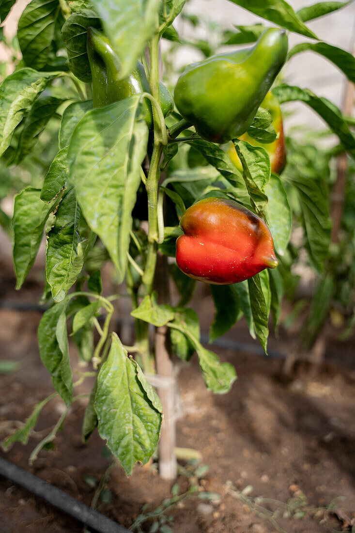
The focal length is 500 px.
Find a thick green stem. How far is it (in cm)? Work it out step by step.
Position in the image: (152, 203)
Endpoints: (146, 371), (157, 35)
Size in pixels = sqrt((157 - 146)^2 + (371 - 35)^2) = 336 px
True size: about 32.4 cm
Depth = focal length * true size / size in pixels = 500 * 32.4 / 336 = 48.2 cm
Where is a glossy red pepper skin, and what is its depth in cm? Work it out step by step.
Position in the image: (223, 242)
Endpoints: (178, 237), (274, 253)
Size in pixels = sqrt((274 - 178)^2 + (253 - 237)^2) = 97 px
True size: about 8.7 cm
Depth = focal length * true size / size in pixels = 500 * 8.7 / 97 = 44.8 cm
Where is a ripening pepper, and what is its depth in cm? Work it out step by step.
Position in the image: (230, 87)
Endpoints: (191, 122), (286, 37)
Size in pixels = sqrt((286 - 191)^2 + (122 - 37)^2) = 127 px
True size: about 9.9 cm
Depth = focal length * true size / size in pixels = 500 * 9.9 / 127 = 39.0 cm
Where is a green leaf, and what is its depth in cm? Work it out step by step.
Position in the image: (110, 171)
Endpoints: (111, 104), (119, 280)
Size in pixels = sqrt((119 - 111)^2 + (280 - 104)^2) = 176 px
True size: about 13.0 cm
Depth = focal length * true size / size in pixels = 500 * 13.0 / 176 = 36.9 cm
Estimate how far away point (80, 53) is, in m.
0.47
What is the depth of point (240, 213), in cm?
44.6
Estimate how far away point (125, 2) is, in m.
0.34
